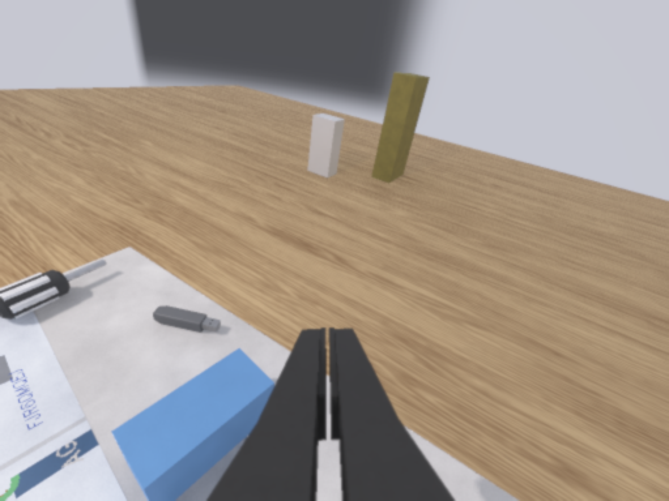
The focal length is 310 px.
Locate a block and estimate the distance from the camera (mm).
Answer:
(194, 427), 161 mm

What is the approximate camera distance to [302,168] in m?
2.42

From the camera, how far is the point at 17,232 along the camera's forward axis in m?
1.31

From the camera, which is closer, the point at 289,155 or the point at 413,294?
the point at 413,294

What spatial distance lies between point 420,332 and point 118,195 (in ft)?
5.52

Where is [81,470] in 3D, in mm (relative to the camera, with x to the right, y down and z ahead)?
(-135, 117, 167)

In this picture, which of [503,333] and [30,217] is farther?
[30,217]

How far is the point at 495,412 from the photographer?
0.93 metres

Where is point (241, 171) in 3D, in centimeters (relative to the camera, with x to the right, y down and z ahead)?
(-65.6, -55.5, 220.0)

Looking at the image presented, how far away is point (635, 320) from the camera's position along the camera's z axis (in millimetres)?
1409

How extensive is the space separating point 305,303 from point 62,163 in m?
1.85

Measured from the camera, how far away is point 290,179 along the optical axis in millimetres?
2210

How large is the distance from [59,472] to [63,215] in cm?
172.6

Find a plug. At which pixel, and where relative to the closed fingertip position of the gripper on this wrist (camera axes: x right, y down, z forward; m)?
(186, 318), offset (-0.114, 0.020, 0.131)

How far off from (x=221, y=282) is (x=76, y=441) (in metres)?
1.10

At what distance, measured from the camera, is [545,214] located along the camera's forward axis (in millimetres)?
2342

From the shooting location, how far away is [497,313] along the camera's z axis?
4.300 feet

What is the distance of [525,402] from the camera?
975mm

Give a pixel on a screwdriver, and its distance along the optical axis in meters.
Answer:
(38,290), 0.240 meters

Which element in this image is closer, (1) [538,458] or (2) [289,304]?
(1) [538,458]
